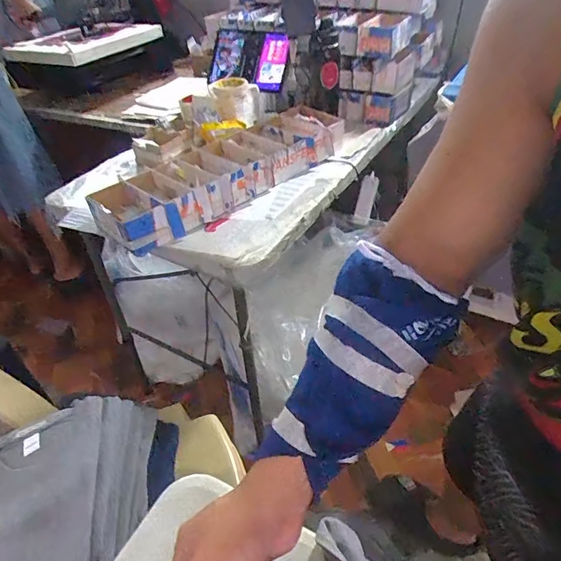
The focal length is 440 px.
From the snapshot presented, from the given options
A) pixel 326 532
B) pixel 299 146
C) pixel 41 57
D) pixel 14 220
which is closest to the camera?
pixel 326 532

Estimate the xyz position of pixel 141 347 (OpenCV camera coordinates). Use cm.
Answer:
(-47.1, 22.8, 148.7)

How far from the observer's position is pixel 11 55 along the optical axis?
67.34 inches

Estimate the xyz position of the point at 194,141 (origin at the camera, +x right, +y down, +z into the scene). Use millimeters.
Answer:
(-224, -359, 1141)

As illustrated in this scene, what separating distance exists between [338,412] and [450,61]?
5.389 feet

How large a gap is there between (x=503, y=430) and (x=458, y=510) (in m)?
0.753

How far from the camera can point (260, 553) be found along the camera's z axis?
0.310 m

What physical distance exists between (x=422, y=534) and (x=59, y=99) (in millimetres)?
1915

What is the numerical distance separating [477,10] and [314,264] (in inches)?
46.53

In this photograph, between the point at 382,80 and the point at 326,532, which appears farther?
the point at 382,80

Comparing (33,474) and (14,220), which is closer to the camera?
(33,474)

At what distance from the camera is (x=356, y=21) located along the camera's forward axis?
1.319m

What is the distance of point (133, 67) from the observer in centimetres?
182.3

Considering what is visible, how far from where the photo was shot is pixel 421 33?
1.442 m

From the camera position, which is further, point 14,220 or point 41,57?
point 14,220

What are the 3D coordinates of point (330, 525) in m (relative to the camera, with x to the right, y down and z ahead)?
(0.048, 0.237, 0.426)

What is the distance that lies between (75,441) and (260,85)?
1055mm

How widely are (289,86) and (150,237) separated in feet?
2.423

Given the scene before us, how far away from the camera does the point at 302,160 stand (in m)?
1.072

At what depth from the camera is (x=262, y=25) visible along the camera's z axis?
52.04 inches

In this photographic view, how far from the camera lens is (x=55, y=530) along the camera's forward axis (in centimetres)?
56.3

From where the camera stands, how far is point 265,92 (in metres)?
1.295

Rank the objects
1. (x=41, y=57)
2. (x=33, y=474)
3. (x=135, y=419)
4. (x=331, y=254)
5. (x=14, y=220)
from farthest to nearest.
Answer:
(x=14, y=220)
(x=41, y=57)
(x=331, y=254)
(x=135, y=419)
(x=33, y=474)
